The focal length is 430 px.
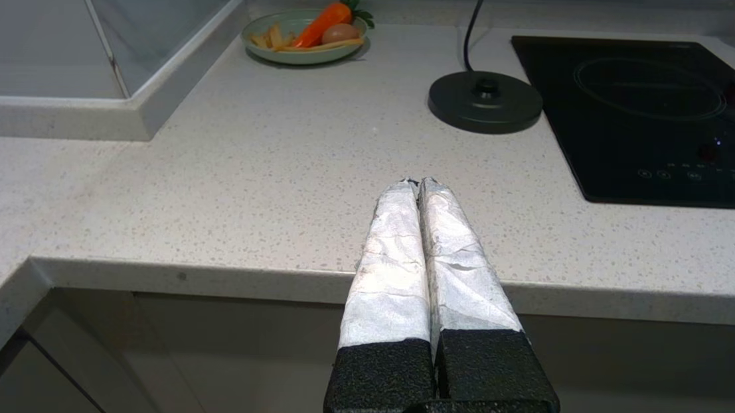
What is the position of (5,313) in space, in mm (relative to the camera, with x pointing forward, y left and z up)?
(346, 285, -85)

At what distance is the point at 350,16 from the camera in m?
0.701

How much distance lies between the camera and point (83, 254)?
36.3 centimetres

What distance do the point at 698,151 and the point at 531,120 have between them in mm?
177

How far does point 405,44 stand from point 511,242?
0.449 meters

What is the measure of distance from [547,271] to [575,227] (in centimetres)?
6.5

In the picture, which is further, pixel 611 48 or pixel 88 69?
pixel 611 48

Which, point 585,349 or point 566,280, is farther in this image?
point 585,349

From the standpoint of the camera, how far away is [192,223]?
1.282ft

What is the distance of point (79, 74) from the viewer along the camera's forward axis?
1.488ft

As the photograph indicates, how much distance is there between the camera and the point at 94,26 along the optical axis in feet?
1.377

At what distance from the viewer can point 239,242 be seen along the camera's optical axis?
14.65 inches

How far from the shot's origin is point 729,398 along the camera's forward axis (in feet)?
1.417

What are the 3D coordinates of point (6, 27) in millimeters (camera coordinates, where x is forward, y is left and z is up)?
(426, 344, 171)

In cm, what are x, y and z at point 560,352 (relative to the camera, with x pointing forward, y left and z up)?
(39.6, -17.9, -13.6)

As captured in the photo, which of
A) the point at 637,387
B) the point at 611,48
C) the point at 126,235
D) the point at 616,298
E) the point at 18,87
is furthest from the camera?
the point at 611,48

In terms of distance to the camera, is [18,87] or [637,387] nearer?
[637,387]

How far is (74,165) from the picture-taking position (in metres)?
0.454

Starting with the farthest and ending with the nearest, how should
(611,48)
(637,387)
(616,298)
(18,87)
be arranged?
(611,48) → (18,87) → (637,387) → (616,298)

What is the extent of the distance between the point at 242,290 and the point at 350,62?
0.413 meters

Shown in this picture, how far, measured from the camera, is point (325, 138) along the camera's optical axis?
19.51 inches

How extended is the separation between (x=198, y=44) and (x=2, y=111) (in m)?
0.236

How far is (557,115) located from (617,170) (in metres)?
0.118
